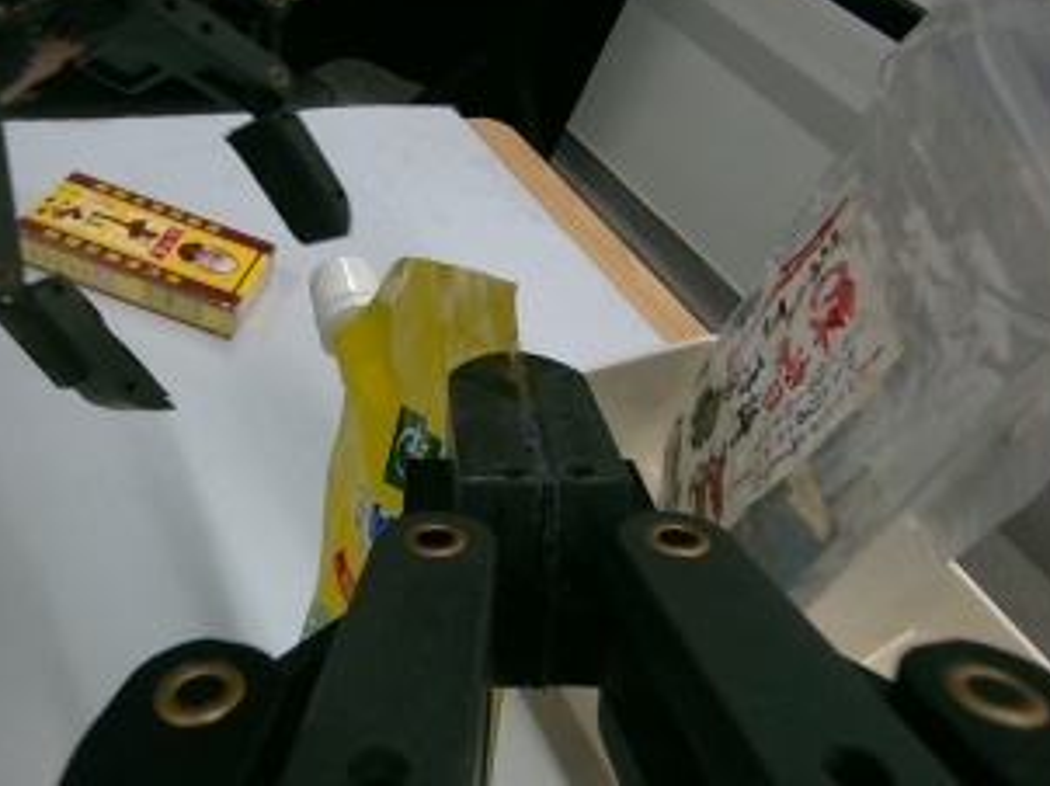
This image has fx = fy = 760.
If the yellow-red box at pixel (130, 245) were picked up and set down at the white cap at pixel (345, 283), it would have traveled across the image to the right.
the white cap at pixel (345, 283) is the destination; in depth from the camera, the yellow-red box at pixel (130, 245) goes closer
